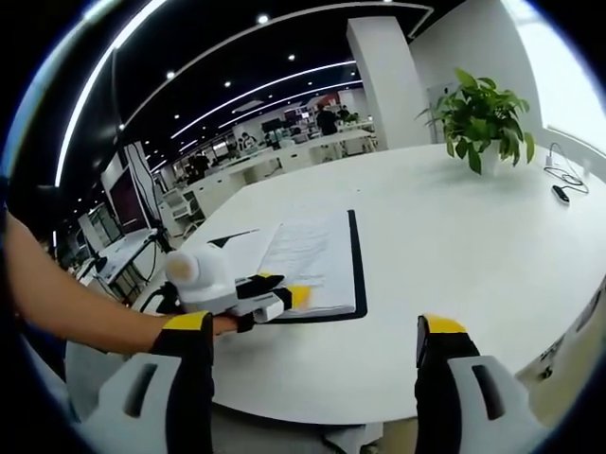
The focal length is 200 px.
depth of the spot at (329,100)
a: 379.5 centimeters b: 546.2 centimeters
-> b
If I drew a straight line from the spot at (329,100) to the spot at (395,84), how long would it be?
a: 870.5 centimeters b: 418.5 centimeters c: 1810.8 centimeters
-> b
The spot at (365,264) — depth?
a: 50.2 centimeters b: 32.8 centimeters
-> b
